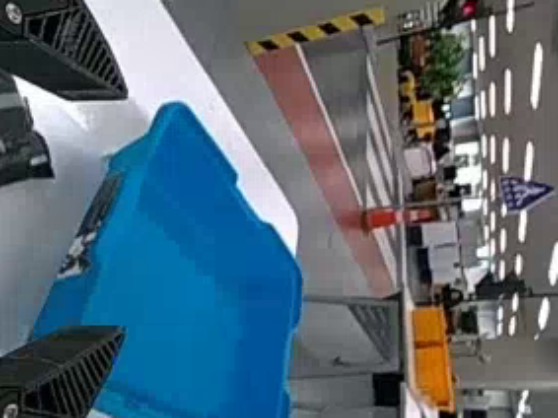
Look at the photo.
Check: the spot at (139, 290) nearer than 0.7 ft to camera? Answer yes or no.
No
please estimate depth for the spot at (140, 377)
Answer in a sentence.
The camera is 1.3 ft from the spot at (140, 377).
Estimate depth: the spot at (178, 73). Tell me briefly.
1.7 ft.
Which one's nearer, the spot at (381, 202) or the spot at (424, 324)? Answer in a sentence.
It looks like the spot at (424, 324) is nearer.
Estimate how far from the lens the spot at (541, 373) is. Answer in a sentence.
I'd estimate 21.2 ft.
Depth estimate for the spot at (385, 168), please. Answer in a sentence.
The spot at (385, 168) sits about 24.2 ft away.
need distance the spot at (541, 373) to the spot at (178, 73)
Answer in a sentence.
That's roughly 25.3 ft.
